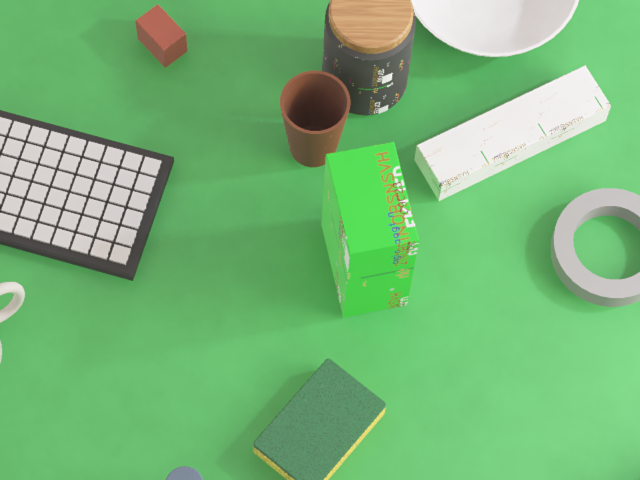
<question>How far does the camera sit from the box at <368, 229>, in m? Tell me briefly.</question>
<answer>Roughly 1.75 m from the viewpoint.</answer>
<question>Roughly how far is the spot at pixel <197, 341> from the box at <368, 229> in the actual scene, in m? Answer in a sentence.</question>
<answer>It comes to 0.23 m.</answer>
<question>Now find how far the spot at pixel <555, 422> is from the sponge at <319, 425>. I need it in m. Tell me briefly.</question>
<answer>Straight line: 0.22 m.</answer>
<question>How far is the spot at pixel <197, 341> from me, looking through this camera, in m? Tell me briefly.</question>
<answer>Approximately 1.88 m.</answer>
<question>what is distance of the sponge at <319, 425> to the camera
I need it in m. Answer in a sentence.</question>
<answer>I'd estimate 1.83 m.</answer>
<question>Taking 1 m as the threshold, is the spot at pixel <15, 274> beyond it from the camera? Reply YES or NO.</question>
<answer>YES</answer>
